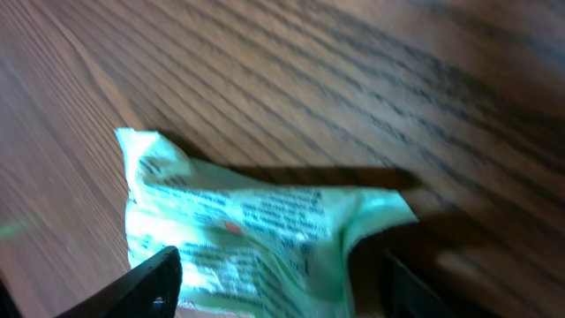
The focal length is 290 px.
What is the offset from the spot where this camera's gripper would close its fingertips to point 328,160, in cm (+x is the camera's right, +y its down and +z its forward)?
(1.7, -3.4, 0.5)

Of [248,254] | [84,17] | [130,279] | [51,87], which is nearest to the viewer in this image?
[130,279]

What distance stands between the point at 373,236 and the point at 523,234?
0.130 feet

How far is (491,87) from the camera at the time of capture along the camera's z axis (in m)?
0.07

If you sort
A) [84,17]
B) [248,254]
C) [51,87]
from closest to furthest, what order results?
1. [248,254]
2. [84,17]
3. [51,87]

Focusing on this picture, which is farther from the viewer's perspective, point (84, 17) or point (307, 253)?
point (84, 17)

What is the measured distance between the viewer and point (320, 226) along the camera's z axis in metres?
0.08

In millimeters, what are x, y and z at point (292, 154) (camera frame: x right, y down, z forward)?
(5, -1, 106)

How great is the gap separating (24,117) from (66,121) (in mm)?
64

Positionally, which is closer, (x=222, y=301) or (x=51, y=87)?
(x=222, y=301)

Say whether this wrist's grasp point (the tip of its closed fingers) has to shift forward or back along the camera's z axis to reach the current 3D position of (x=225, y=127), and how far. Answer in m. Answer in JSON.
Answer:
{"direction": "forward", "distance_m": 0.025}

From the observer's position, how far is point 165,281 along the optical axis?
82 mm

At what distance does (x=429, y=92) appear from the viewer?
0.263 feet

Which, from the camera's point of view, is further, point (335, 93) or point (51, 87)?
point (51, 87)

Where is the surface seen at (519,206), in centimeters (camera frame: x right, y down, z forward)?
(6.3, 1.3, 7.5)

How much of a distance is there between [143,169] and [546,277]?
0.13m

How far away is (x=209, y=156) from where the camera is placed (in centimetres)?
12.7

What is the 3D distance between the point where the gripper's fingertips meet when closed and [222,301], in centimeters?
2.6

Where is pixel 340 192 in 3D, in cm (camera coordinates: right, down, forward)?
(1.7, 1.0, 8.3)

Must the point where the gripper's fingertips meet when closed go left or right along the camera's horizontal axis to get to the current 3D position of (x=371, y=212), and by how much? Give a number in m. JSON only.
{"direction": "right", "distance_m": 0.026}

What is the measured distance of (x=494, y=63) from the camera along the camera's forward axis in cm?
7.2

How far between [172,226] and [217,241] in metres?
0.02

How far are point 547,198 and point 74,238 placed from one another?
272 millimetres

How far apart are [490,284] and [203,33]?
0.13m

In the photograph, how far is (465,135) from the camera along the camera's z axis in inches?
3.06

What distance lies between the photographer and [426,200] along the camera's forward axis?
3.39 inches

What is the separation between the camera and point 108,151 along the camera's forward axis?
168 mm
